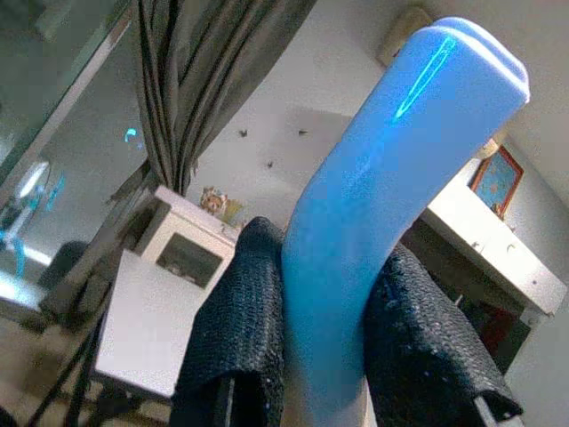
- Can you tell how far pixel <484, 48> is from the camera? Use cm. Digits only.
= 6.6
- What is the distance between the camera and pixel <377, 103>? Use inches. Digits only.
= 2.8
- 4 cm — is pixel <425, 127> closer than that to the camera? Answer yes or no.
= no
